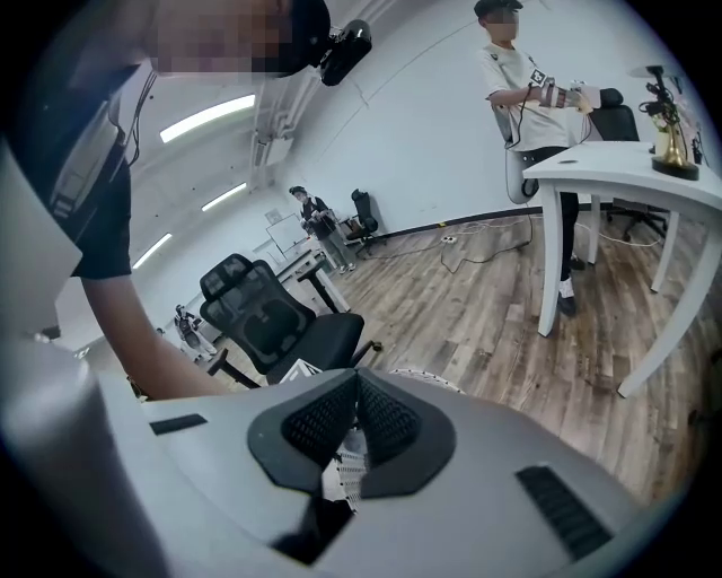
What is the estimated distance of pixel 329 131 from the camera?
2.401 metres

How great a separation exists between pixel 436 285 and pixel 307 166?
12.685ft

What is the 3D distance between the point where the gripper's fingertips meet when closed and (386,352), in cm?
106.9

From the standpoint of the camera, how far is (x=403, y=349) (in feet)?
3.397

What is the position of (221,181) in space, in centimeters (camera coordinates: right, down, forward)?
(-365.5, -269.9, 328.1)

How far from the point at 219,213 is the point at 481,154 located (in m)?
6.091

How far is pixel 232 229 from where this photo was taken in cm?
425.7

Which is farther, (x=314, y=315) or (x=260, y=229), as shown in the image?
(x=260, y=229)

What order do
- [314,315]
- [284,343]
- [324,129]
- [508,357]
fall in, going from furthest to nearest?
[324,129]
[314,315]
[284,343]
[508,357]

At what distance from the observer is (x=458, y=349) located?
83.2cm

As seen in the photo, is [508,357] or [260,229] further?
[260,229]

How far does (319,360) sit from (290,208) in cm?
584.1

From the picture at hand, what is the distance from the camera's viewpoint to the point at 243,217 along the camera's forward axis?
4383mm

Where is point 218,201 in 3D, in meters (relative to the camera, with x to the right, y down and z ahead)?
(-3.438, -1.995, 3.121)

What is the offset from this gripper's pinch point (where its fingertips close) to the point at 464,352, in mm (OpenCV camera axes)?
(543, 304, 690)

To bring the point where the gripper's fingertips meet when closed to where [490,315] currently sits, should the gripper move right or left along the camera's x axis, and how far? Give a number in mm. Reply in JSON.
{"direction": "right", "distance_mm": 764}

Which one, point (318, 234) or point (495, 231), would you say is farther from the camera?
point (318, 234)

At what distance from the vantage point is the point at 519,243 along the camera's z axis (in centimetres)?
118.0

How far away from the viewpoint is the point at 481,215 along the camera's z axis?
1847mm

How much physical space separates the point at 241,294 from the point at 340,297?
3.227ft

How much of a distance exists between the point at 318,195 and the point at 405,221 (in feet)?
7.705

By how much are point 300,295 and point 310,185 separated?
8.941 ft

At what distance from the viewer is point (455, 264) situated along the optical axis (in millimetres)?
1473

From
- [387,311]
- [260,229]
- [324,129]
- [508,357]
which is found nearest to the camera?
[508,357]

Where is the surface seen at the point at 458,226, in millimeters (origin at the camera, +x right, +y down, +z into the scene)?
(1306, -805, 2098)

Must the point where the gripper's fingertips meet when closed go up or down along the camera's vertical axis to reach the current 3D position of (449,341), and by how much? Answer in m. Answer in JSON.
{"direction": "down", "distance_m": 0.271}

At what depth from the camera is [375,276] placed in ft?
7.173
